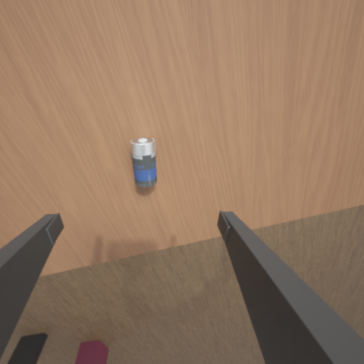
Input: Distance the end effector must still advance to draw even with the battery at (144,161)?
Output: around 8.9 cm
